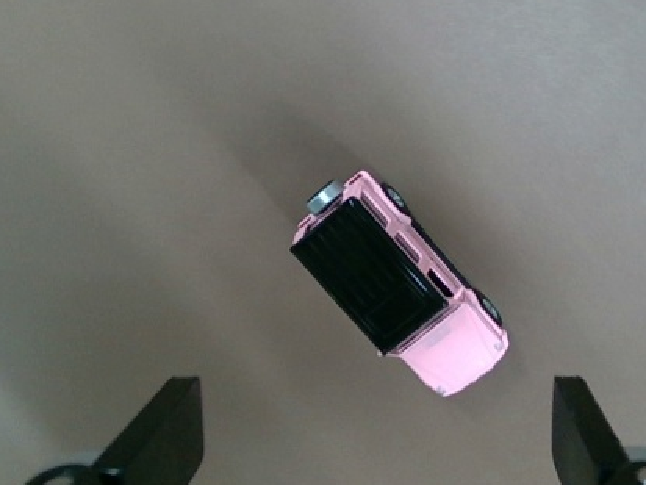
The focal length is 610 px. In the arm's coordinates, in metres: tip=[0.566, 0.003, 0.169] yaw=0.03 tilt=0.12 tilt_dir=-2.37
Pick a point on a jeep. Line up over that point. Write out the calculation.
Jeep: pixel (399, 282)
Where the gripper would land: (421, 234)
Offset right in the picture ≈ -0.008 m
Offset up in the picture ≈ -0.016 m
Picture right, in the arm's axes = (cos(yaw), sin(yaw)) = (cos(0.03), sin(0.03)) = (1.000, 0.030)
Picture up, in the arm's axes = (-sin(yaw), cos(yaw)) = (-0.030, 1.000)
Move = offset right × picture right + offset up × picture up = -0.008 × (1.000, 0.030) + (-0.016) × (-0.030, 1.000) = (-0.008, -0.016) m
Goal = tip + move = (0.566, 0.003) + (-0.008, -0.016) = (0.558, -0.013) m
Distance to move = √((-0.008)² + (-0.016)²) = 0.018 m
Lined up before moving (within 0.02 m)? 0.018 < 0.02, so yes
